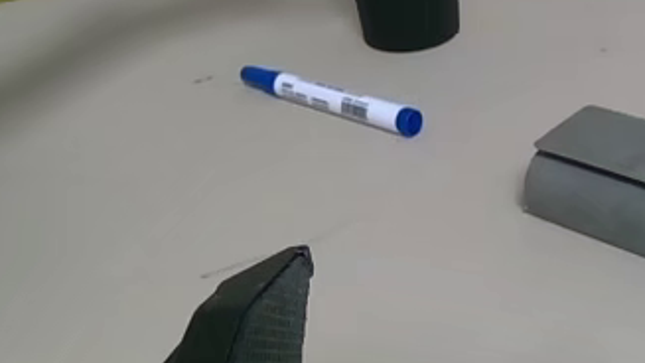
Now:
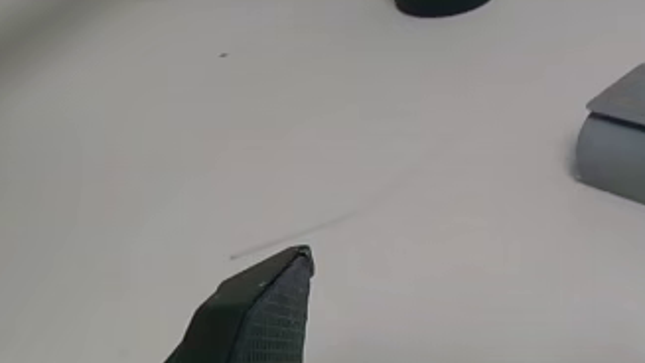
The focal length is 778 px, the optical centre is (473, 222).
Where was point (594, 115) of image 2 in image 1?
[541, 153]
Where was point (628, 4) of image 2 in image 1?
[581, 47]
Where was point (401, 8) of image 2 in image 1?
[369, 43]
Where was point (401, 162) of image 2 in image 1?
[364, 190]
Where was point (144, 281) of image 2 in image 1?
[120, 296]
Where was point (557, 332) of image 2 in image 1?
[500, 350]
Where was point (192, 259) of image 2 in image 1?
[165, 276]
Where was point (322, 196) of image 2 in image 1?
[289, 220]
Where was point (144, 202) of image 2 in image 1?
[120, 221]
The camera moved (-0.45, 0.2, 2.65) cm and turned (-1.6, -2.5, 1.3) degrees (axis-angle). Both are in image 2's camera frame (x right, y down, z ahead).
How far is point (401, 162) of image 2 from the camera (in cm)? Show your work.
Match in image 1: (364, 190)
Lens distortion: small
Corrected for the turn = (364, 190) rotated by (1.6, 2.5, -1.3) degrees = (397, 171)
Parallax in y = 171 - 162 = 9 px, too small to triangulate
Depth ~ 33.2 cm
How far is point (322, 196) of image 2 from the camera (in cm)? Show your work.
Match in image 1: (289, 220)
Lens distortion: small
Corrected for the turn = (289, 220) rotated by (1.6, 2.5, -1.3) degrees = (324, 202)
Parallax in y = 202 - 196 = 6 px, too small to triangulate
Depth ~ 32.0 cm
